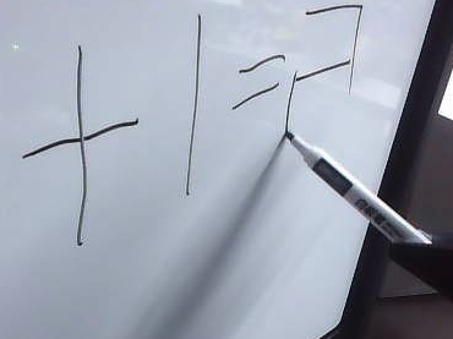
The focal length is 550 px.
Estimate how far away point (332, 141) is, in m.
0.431
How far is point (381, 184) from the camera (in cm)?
53.1
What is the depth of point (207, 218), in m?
0.369
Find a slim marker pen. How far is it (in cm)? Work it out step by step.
Pixel: (354, 193)
Edges: (290, 143), (418, 244)
Size in the image = √((418 - 290)² + (244 - 143)²) = 163 px
Actual size ≈ 11.0 cm
Depth = focal length × actual size / size in the image = 550 × 11.0 / 163 = 37.1 cm
